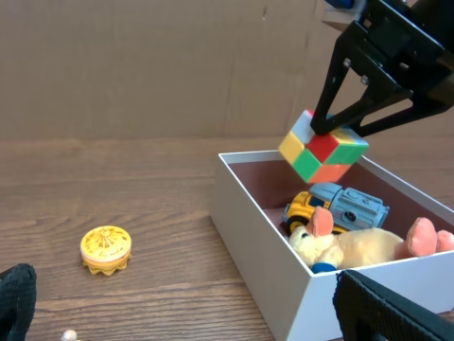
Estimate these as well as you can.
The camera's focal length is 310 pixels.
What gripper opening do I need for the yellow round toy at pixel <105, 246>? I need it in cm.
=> 4.9 cm
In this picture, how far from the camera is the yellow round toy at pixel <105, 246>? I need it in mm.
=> 314 mm
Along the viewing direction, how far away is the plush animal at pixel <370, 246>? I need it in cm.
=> 28.4 cm
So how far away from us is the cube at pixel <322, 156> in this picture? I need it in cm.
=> 28.0 cm
